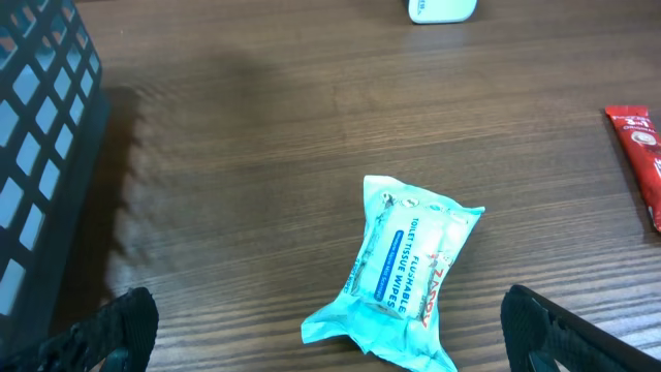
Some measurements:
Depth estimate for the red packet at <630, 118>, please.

~31.1 cm

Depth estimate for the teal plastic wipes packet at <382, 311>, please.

~17.1 cm

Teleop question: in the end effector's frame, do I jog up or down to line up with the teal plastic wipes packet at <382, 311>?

down

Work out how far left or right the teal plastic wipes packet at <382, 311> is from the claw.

right by 2.7 cm

